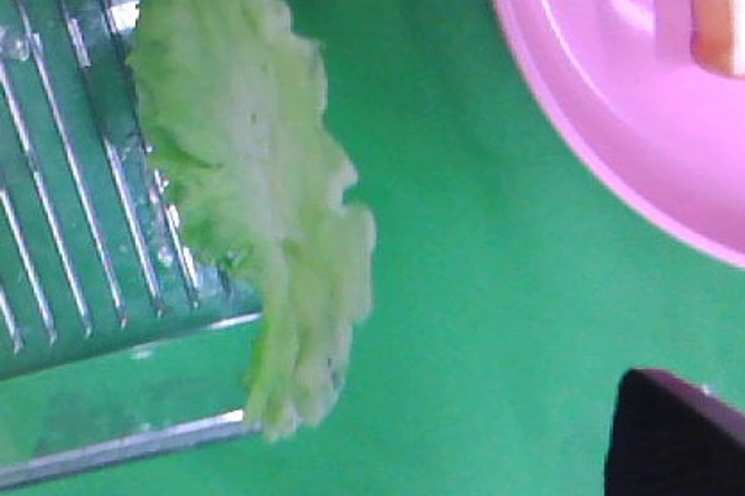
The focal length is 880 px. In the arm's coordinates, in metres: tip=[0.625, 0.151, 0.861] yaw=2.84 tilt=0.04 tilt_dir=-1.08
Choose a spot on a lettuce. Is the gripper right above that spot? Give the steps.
Lettuce: at (286, 241)
Going straight down, the gripper lands at: (260, 164)
Gap right in the picture ≈ 0.006 m
Gap up in the picture ≈ 0.009 m (as if seen from straight overhead; perspective puts the point's pixel below the landing spot)
Picture right, in the arm's axes = (cos(yaw), sin(yaw)) = (cos(2.84), sin(2.84)) = (-0.955, 0.297)
Picture up, in the arm's axes = (-sin(yaw), cos(yaw)) = (-0.297, -0.955)
Move = gap right × picture right + gap up × picture up = 0.006 × (-0.955, 0.297) + 0.009 × (-0.297, -0.955) = (-0.008, -0.007) m
New position = tip + move = (0.625, 0.151) + (-0.008, -0.007) = (0.617, 0.144) m
Length of the move = √((-0.008)² + (-0.007)²) = 0.011 m
Lined up (within 0.02 m)? 0.011 < 0.02, so yes
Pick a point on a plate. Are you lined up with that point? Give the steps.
Plate: at (717, 157)
Going straight down, the gripper lands at: (260, 164)
Gap right in the picture ≈ 0.118 m
Gap up in the picture ≈ 0.010 m
Picture right, in the arm's axes = (cos(yaw), sin(yaw)) = (cos(2.84), sin(2.84)) = (-0.955, 0.297)
Picture up, in the arm's axes = (-sin(yaw), cos(yaw)) = (-0.297, -0.955)
Move = gap right × picture right + gap up × picture up = 0.118 × (-0.955, 0.297) + 0.010 × (-0.297, -0.955) = (-0.116, 0.025) m
New position = tip + move = (0.625, 0.151) + (-0.116, 0.025) = (0.509, 0.176) m
Length of the move = √((-0.116)² + 0.025²) = 0.119 m
Lined up (within 0.02 m)? 0.119 ≥ 0.02, so no
